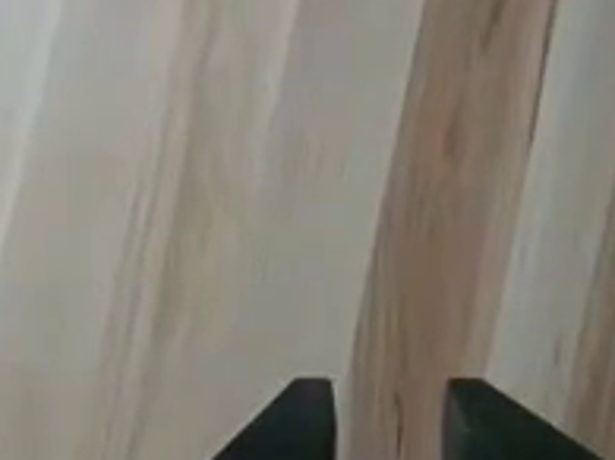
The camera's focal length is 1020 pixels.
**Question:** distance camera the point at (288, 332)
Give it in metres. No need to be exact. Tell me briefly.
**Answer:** I'd say 0.34 m.

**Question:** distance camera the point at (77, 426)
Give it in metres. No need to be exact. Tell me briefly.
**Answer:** I'd say 0.35 m.

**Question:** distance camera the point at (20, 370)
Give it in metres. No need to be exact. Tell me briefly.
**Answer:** I'd say 0.36 m.

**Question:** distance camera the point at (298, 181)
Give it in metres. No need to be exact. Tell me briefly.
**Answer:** I'd say 0.35 m.

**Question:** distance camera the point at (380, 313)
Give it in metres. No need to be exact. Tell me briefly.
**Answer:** I'd say 0.33 m.

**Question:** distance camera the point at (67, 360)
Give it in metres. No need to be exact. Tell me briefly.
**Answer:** I'd say 0.36 m.

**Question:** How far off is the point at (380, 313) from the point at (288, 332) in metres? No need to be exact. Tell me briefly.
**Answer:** ~0.03 m

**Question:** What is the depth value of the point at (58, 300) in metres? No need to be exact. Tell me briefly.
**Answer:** Estimated at 0.36 m.

